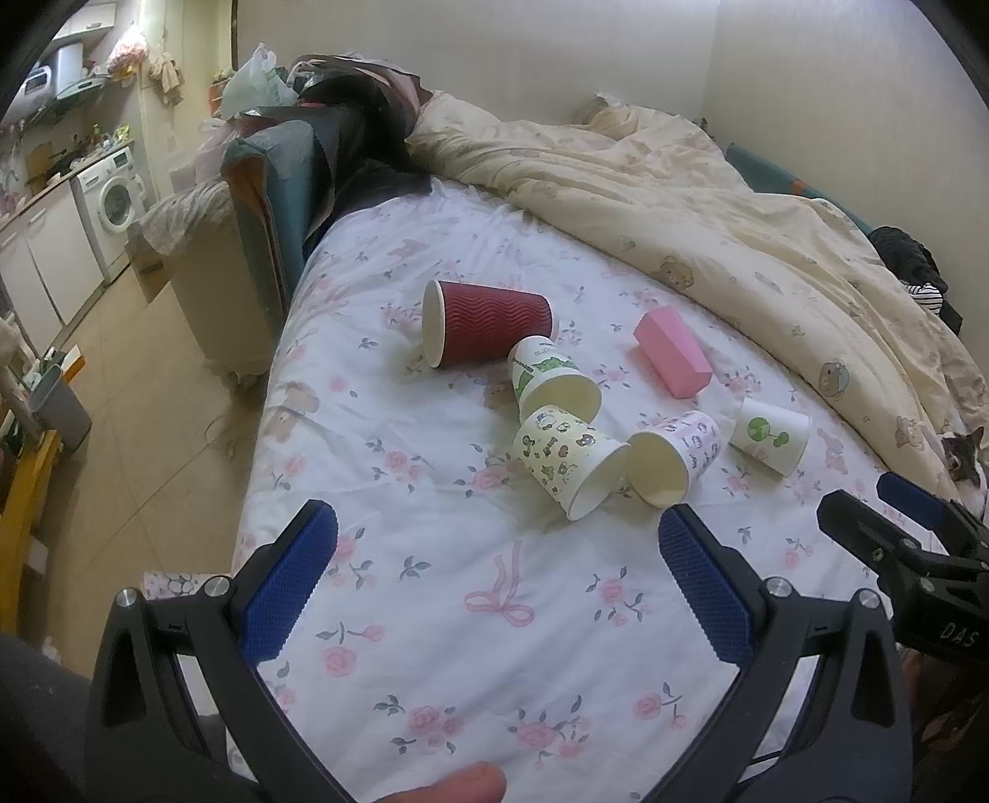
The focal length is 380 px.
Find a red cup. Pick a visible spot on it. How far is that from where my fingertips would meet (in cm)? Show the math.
Where the fingertips would meet: at (496, 495), depth ≈ 13.1 cm
Red cup: at (468, 322), depth ≈ 34.0 cm
Ahead = object depth − fingertip depth = 34.0 − 13.1 = 20.9 cm
Right of the fingertips ≈ -2.5 cm
Down from the fingertips ≈ -10.2 cm
Straight-line distance = √(ahead² + right² + down²) = √(20.9² + (-2.5)² + (-10.2)²) = 23.4 cm
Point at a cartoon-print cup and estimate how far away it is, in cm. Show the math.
Pixel: (572, 458)
Edges: (539, 482), (598, 429)
Apparent size = √((598 − 539)² + (482 − 429)²) = 79 px
Actual size ≈ 5.7 cm
Distance = focal length × actual size ÷ apparent size = 380 × 5.7 ÷ 79 = 27.4 cm
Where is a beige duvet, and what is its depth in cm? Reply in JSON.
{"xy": [636, 182], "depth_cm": 71.5}
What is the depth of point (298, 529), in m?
0.088
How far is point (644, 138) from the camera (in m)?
0.996
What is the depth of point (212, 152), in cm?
49.6
